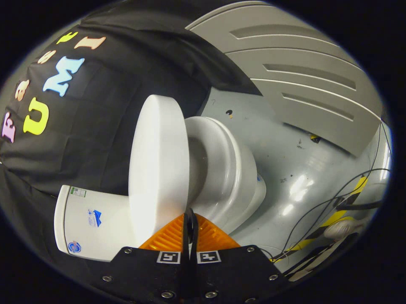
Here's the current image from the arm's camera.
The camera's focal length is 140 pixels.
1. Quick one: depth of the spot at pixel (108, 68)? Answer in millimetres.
About 648 millimetres
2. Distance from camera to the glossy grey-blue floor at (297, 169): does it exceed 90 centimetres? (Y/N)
N
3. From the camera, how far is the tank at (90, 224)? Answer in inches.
About 10.5 inches
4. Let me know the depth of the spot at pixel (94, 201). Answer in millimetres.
About 363 millimetres
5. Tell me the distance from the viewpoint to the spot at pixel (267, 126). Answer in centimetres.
About 59.5 centimetres
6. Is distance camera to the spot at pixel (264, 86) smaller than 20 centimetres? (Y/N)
N
